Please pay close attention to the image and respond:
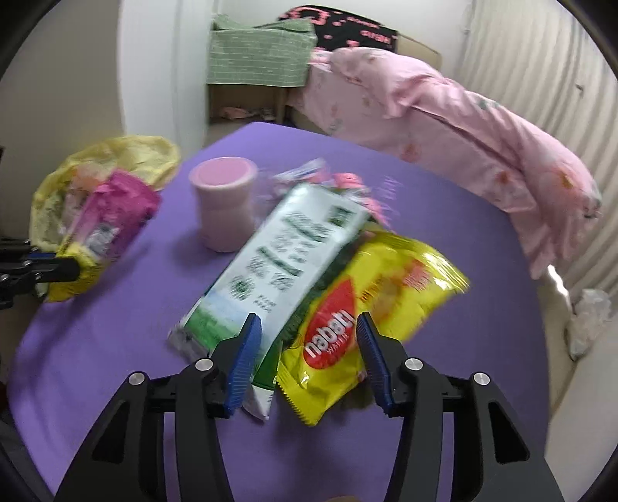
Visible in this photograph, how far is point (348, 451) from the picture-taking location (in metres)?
0.111

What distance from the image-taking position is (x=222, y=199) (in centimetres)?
15.7

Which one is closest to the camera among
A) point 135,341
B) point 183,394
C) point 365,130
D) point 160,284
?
point 183,394

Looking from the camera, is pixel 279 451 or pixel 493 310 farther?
pixel 493 310

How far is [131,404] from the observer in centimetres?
4.8

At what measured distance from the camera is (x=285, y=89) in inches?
58.63

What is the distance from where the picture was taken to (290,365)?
119 mm

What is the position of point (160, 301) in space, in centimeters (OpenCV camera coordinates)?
(-11.5, 3.2, 15.8)

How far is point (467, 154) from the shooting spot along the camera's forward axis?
0.424 m

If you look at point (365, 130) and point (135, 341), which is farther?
point (365, 130)

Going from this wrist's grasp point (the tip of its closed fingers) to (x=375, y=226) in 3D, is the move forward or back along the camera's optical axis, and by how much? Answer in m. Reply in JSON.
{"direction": "forward", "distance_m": 0.024}

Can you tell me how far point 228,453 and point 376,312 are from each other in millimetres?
123

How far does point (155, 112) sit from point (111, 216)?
0.446 metres

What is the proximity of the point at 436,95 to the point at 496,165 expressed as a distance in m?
0.278

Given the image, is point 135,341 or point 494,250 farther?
point 494,250

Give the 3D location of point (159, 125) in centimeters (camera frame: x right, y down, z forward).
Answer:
(-36.7, -32.9, 43.6)

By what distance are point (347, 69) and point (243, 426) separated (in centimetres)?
111.8

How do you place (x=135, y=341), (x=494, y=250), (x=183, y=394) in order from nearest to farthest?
(x=183, y=394)
(x=135, y=341)
(x=494, y=250)

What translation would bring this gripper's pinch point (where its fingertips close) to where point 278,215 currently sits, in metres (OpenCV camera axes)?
(-0.022, -0.067, 0.034)

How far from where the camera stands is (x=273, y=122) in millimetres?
1698

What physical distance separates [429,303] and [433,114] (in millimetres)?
613

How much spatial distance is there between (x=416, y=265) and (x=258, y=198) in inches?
7.07

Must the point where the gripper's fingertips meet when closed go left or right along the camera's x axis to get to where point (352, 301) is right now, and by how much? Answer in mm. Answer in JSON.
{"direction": "right", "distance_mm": 23}

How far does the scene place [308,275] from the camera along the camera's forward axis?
139 millimetres

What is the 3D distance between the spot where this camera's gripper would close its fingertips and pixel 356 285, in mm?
34

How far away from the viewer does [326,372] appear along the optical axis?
114mm

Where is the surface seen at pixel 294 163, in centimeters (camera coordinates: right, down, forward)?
(-1.9, -13.3, 31.1)
